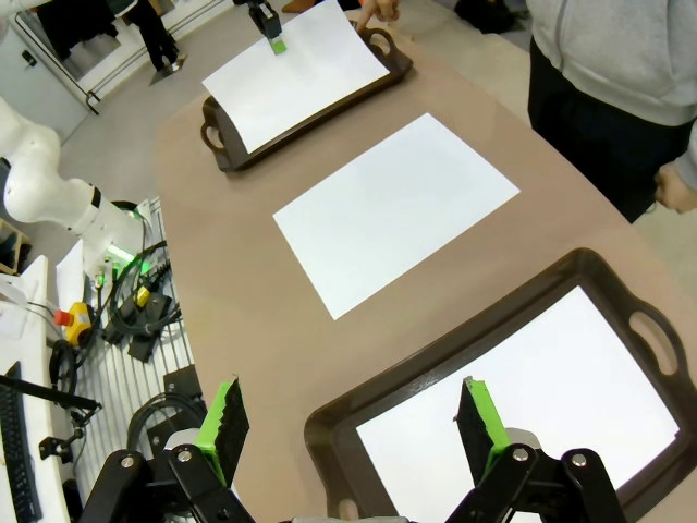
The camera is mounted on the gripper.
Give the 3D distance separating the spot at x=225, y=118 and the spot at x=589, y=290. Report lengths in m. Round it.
I'd say 0.73 metres.
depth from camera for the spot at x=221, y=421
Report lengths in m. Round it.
Looks like 0.11 metres.
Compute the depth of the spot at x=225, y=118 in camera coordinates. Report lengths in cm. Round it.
Maybe 75 centimetres.
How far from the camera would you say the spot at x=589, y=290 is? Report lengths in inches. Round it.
I'd estimate 15 inches.
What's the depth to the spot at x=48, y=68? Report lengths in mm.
Roughly 2676 millimetres from the viewpoint.
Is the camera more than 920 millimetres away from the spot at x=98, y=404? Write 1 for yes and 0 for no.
0
